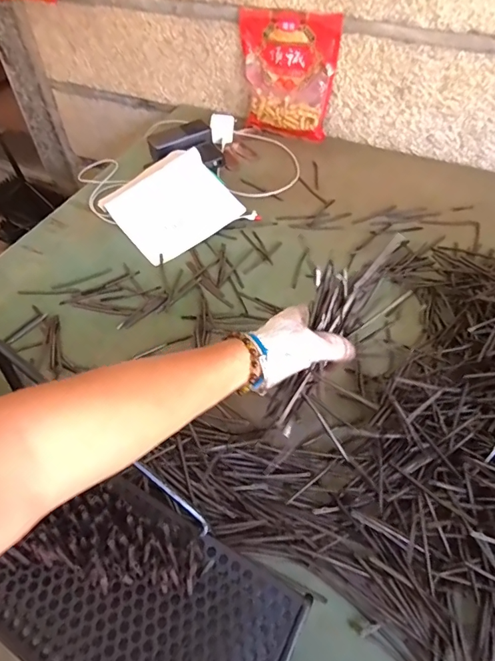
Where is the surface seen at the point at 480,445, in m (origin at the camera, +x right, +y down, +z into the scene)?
(0.258, 0.128, 0.487)

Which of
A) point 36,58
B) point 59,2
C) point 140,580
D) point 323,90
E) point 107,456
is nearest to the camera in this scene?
point 107,456

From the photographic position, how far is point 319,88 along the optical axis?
0.892m

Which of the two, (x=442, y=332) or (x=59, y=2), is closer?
(x=442, y=332)

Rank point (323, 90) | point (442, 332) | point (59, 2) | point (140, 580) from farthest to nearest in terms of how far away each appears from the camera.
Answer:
1. point (59, 2)
2. point (323, 90)
3. point (442, 332)
4. point (140, 580)

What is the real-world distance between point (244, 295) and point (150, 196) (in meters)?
0.277

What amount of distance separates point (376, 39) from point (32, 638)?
3.311 ft

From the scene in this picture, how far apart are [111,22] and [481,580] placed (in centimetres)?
126.8

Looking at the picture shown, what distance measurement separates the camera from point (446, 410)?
521 mm

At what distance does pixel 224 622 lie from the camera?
34.2 cm

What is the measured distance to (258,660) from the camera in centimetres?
32.4

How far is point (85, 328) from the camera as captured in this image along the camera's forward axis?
2.083 ft

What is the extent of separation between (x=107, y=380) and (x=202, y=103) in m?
0.985

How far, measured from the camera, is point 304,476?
0.486 meters

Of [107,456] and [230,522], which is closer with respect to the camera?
[107,456]

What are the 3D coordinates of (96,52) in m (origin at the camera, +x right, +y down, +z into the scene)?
(-0.390, -0.717, 1.079)

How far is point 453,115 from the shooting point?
838mm

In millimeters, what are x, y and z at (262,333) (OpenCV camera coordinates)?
(14, 3, 414)

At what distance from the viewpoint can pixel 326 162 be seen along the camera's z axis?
2.968 ft

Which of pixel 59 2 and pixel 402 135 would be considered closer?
pixel 402 135

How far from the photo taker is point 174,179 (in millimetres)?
783

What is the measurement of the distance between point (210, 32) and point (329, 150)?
371 mm

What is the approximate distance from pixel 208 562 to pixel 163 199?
0.609 meters
